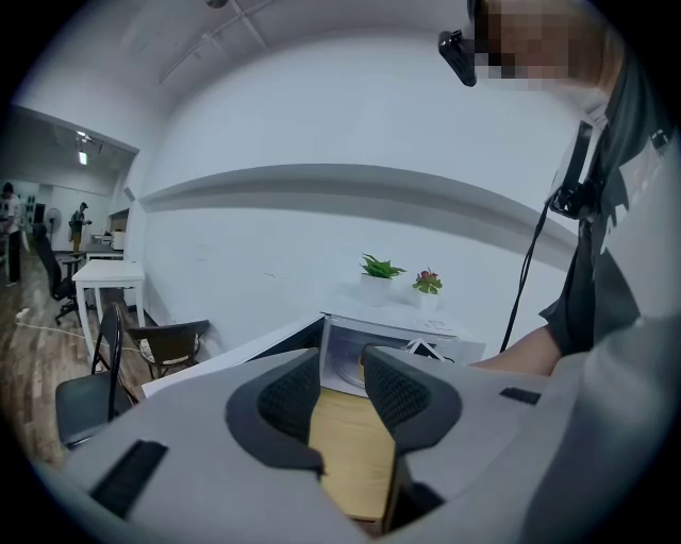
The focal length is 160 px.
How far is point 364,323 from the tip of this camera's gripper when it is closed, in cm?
28.8

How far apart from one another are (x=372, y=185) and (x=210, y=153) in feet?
3.29

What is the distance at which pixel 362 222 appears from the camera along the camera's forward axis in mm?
693

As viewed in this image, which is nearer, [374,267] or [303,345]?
[303,345]

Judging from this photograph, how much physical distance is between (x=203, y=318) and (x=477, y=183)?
1.67 meters

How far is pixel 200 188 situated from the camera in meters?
0.87

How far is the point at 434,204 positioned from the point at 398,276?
36.6cm

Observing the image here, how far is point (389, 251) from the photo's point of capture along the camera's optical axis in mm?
675

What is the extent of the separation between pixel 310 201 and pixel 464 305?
0.87 meters

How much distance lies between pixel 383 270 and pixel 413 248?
25.1cm

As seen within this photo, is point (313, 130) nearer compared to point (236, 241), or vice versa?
point (313, 130)

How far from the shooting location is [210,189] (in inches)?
34.40

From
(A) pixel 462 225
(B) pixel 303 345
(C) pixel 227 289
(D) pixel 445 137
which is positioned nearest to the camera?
(B) pixel 303 345

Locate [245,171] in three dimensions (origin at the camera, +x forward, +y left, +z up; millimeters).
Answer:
(650, 481, 498)

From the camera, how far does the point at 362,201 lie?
68.9 centimetres

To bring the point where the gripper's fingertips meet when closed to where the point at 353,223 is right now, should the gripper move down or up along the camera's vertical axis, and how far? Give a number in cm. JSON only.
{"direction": "up", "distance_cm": 26.9}

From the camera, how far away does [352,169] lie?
567mm

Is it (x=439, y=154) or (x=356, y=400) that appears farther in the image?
(x=439, y=154)

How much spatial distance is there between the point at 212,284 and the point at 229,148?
2.717 feet

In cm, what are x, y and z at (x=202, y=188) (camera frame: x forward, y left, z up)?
(87.3, 101.6, 60.7)

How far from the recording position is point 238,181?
30.54 inches

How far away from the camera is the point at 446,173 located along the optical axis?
18.20 inches

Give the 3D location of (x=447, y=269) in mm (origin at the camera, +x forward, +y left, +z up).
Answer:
(631, -459, 11)

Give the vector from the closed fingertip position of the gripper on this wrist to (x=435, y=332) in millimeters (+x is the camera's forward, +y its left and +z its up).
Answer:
(252, -229, -101)

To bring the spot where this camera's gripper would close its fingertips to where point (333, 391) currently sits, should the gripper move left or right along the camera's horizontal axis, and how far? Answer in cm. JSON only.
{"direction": "left", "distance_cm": 3.5}

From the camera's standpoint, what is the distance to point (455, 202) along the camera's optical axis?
605 mm

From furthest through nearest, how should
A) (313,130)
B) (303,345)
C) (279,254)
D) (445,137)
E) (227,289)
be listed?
(227,289) > (279,254) > (313,130) > (445,137) > (303,345)
